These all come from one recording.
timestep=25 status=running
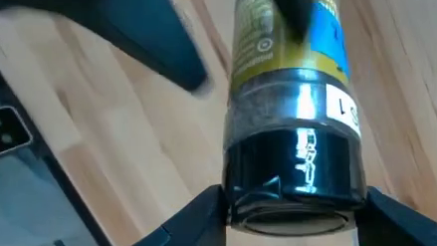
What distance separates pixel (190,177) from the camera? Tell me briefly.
Estimated at 30.8 cm.
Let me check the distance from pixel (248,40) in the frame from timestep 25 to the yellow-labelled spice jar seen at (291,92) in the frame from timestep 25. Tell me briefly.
About 3.1 cm apart.
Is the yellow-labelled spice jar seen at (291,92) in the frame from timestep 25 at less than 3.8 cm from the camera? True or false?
False
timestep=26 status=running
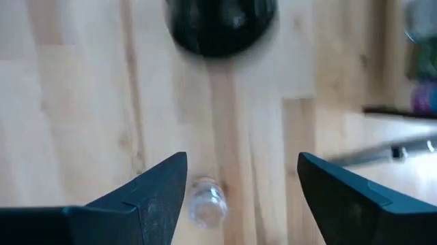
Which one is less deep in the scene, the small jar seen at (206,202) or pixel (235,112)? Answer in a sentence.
Pretty sure it's the small jar seen at (206,202).
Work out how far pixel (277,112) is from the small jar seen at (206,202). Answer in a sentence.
I get 13.4 cm.
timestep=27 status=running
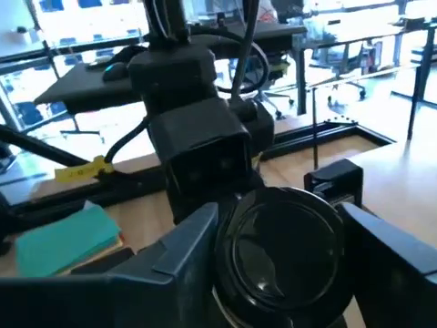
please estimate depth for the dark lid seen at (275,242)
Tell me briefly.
Somewhere near 8.8 cm.
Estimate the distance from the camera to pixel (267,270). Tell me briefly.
8.5 cm.
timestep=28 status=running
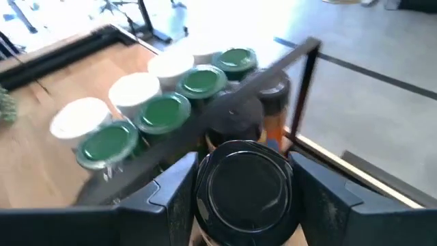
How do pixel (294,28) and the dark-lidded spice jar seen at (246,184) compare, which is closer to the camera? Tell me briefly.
Closer: the dark-lidded spice jar seen at (246,184)
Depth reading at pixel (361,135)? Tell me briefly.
Maybe 125.7 cm.
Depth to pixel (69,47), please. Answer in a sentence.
It's about 57.1 cm away.
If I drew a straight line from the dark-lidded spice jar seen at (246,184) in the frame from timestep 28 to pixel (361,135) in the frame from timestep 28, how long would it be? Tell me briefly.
approx 140.7 cm
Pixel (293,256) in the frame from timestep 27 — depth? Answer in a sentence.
I'd say 8.5 cm.
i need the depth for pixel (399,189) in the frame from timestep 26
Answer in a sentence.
I'd say 31.3 cm.
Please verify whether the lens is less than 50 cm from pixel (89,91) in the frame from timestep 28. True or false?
True
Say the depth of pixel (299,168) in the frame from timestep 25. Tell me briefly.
Close to 8.0 cm.
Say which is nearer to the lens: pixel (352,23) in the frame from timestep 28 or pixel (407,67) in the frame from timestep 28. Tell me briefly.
Closer: pixel (407,67) in the frame from timestep 28
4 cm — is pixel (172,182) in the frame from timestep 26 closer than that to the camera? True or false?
False
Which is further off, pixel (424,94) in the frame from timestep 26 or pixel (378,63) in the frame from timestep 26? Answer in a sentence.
Pixel (378,63) in the frame from timestep 26 is the farther one.
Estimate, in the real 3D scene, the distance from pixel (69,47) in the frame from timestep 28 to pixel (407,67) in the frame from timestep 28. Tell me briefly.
Around 207.3 cm, point to point.
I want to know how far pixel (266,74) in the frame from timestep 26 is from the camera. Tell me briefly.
Close to 26.4 cm.
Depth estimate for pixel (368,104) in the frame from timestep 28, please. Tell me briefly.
141.9 cm from the camera.
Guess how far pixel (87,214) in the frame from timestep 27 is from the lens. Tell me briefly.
52.1 cm.
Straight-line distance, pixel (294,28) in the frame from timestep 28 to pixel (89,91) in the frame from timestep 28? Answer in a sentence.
They're about 221.9 cm apart.
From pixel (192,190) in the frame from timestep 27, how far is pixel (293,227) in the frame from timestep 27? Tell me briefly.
About 9.8 cm, straight-line.
